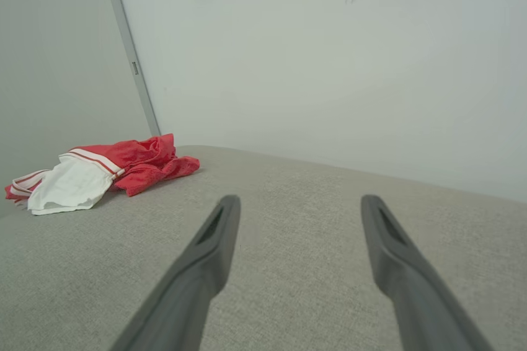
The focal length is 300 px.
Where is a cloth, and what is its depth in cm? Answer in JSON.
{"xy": [129, 164], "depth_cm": 44.9}
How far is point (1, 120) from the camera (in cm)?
69.6
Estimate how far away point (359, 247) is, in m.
0.302
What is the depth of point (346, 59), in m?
0.580
